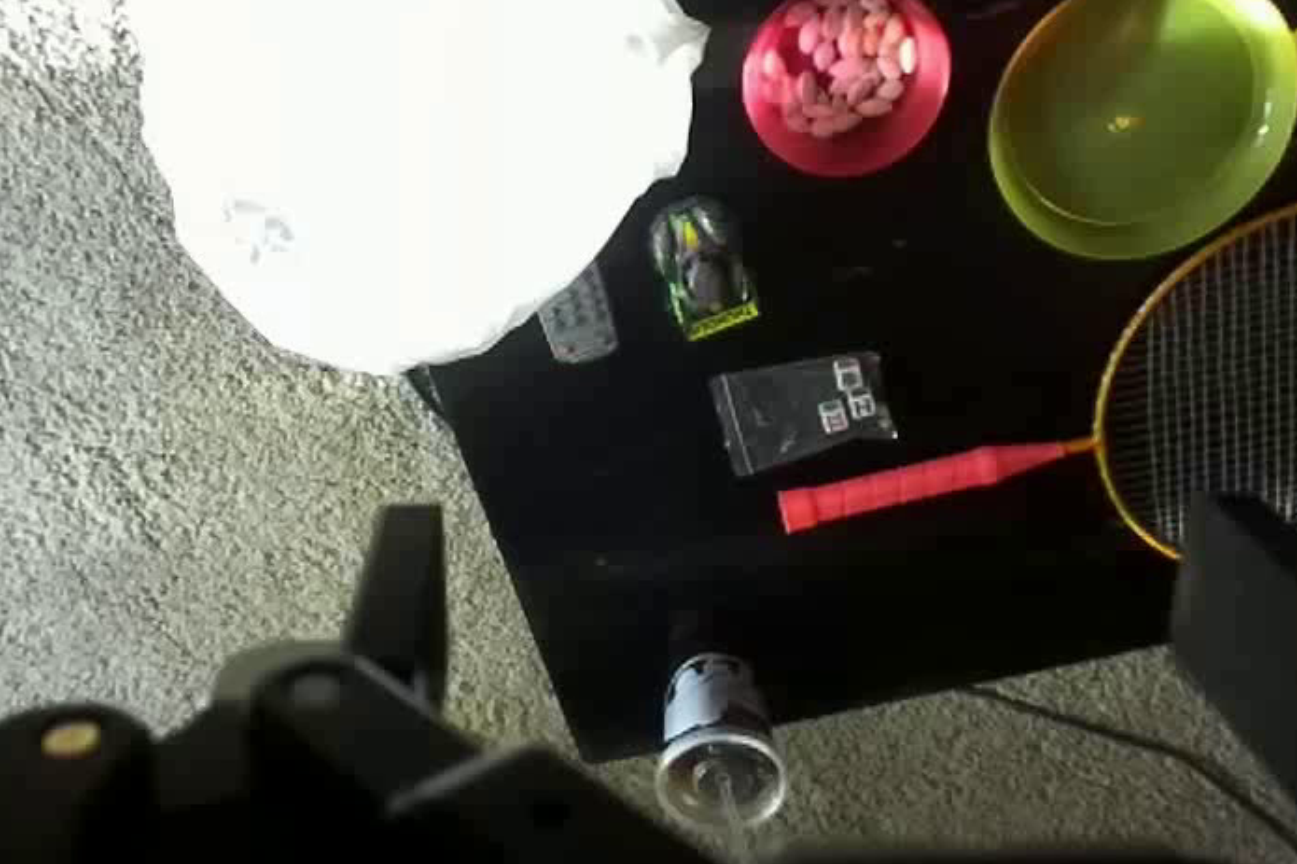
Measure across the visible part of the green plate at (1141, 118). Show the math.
Real size ≈ 17.2 cm
Edge pixels: (1049, 14), (1241, 207)
Size in pixels = √((1241 − 1049)² + (207 − 14)²) = 272 px
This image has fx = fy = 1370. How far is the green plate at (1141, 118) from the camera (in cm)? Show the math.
Depth = focal length × real size / size in pixels = 1370 × 17.2 / 272 = 86.6 cm
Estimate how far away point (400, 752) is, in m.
0.107
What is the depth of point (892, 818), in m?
1.664
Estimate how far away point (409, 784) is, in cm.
10.0
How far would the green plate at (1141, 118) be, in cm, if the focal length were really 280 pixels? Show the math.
Depth = focal length × real size / size in pixels = 280 × 17.2 / 272 = 17.7 cm
